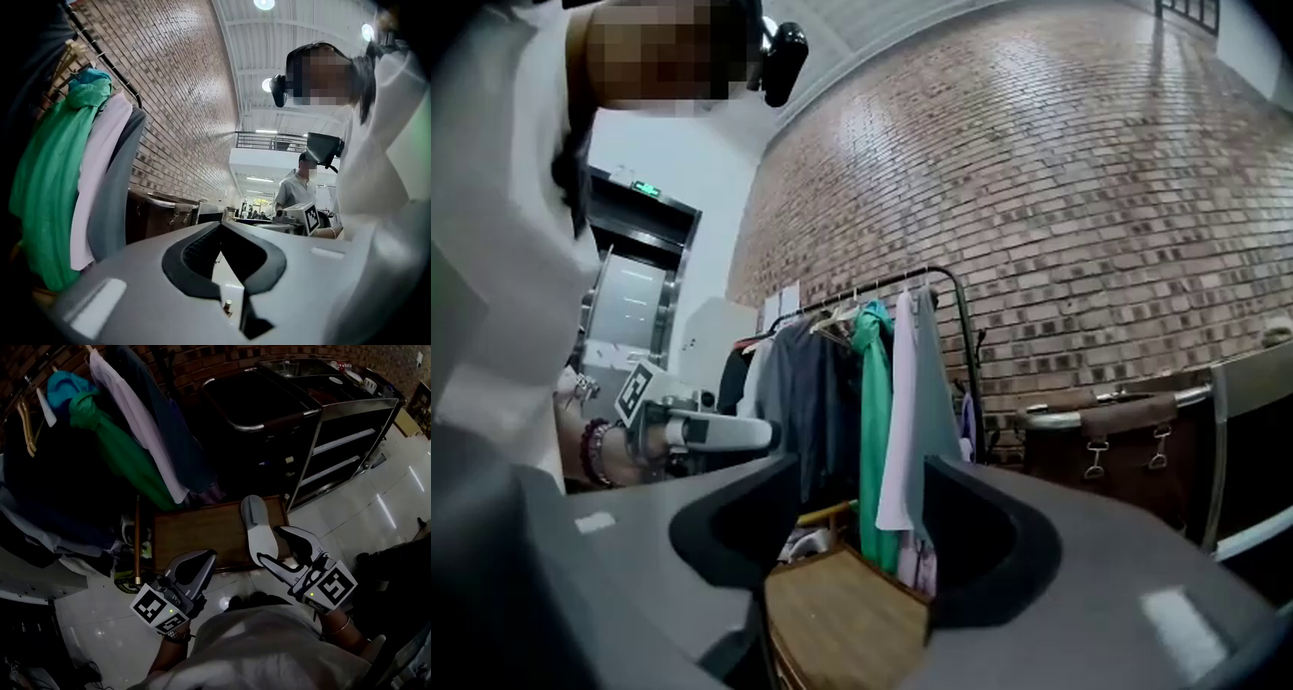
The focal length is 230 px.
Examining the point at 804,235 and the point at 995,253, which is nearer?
the point at 995,253

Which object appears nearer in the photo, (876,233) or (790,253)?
(876,233)

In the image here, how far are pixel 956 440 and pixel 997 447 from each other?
464 millimetres

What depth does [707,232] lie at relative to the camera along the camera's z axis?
2.300 meters

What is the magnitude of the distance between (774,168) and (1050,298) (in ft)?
10.505

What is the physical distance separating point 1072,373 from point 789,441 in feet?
3.180

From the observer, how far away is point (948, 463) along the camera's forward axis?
7.4 centimetres

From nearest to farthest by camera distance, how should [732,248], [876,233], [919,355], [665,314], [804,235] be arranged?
1. [919,355]
2. [876,233]
3. [804,235]
4. [665,314]
5. [732,248]

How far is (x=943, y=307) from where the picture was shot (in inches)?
34.71

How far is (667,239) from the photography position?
2.026 metres

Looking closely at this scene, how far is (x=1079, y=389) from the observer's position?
55.5 centimetres

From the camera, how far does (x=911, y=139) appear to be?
112.2 centimetres

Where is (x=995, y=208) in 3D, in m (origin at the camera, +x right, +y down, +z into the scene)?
(0.551, -0.571, 0.797)

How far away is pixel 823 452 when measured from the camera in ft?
2.575

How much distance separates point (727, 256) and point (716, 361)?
1.591m

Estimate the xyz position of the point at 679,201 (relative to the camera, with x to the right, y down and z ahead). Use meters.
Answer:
(-2.180, -1.711, 2.062)

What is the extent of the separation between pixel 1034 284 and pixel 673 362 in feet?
9.253

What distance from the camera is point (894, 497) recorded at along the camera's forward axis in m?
0.407

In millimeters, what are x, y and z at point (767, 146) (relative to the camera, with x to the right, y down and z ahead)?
(-1582, -3287, 2944)

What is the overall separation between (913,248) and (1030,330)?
62.4 cm

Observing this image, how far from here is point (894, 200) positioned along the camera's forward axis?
1129 mm

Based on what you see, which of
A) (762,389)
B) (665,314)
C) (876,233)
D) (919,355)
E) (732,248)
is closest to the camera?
(919,355)

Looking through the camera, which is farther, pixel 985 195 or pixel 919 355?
pixel 985 195
